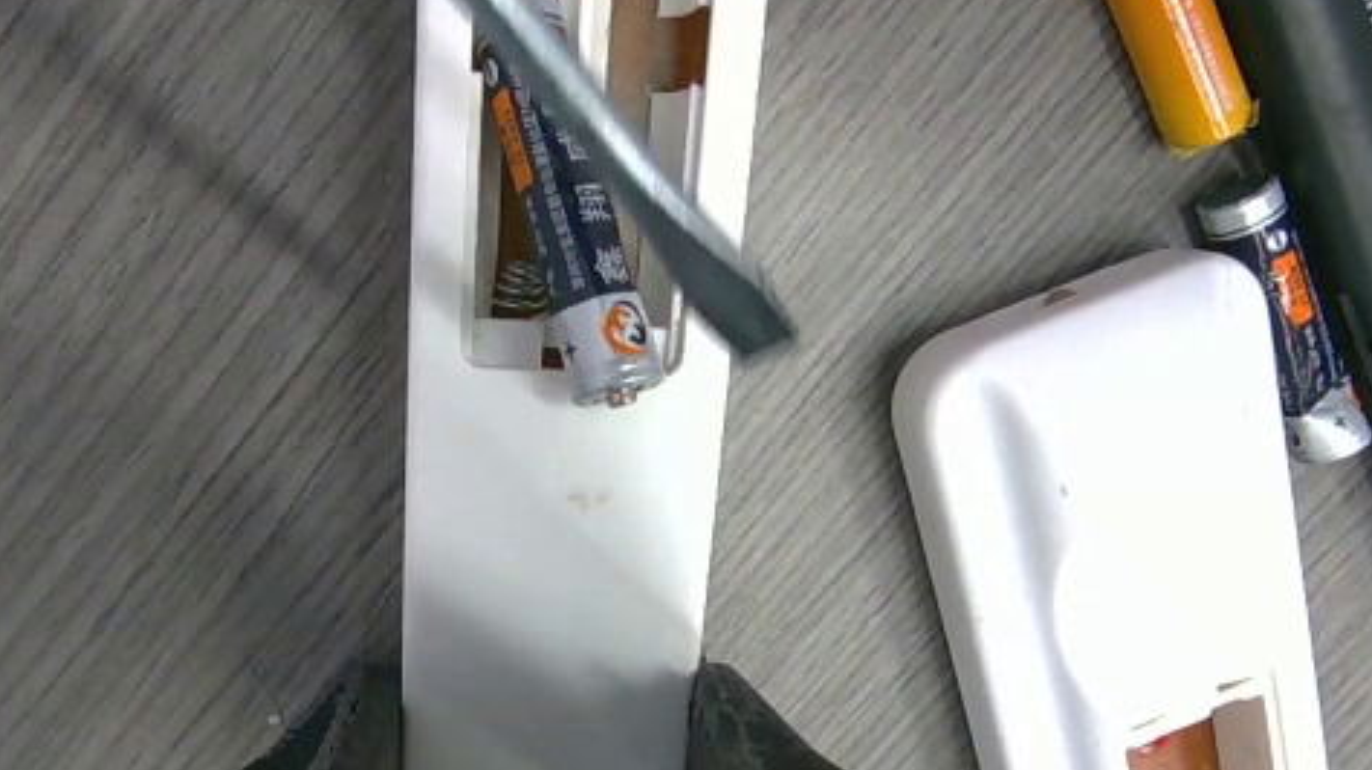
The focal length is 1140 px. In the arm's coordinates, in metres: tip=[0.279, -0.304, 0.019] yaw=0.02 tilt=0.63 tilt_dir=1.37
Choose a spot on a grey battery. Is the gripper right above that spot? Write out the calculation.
Grey battery: at (1246, 221)
Where the gripper would land: (544, 683)
Error right in the image ≈ 0.091 m
Error up in the image ≈ 0.059 m
Image right, in the arm's axes = (cos(yaw), sin(yaw)) = (cos(0.02), sin(0.02)) = (1.000, 0.020)
Image up, in the arm's axes = (-sin(yaw), cos(yaw)) = (-0.020, 1.000)
Move = error right × image right + error up × image up = 0.091 × (1.000, 0.020) + 0.059 × (-0.020, 1.000) = (0.090, 0.061) m
Target = tip + move = (0.279, -0.304) + (0.090, 0.061) = (0.369, -0.243) m
Distance to move = √(0.090² + 0.061²) = 0.109 m
Lined up (within 0.02 m)? 0.109 ≥ 0.02, so no
